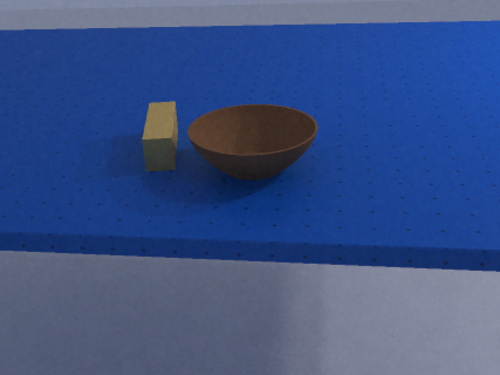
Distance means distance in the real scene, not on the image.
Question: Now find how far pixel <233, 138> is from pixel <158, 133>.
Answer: 121 mm.

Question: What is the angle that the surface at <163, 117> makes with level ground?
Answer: 0 deg.

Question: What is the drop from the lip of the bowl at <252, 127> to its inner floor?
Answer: 59 mm.

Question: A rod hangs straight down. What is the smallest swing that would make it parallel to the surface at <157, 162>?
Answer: 0 deg.

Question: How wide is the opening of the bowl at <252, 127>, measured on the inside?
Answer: 179 mm.

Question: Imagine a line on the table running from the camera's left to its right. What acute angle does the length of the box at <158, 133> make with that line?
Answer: 86 deg.

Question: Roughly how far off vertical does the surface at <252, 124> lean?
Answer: 38 deg.

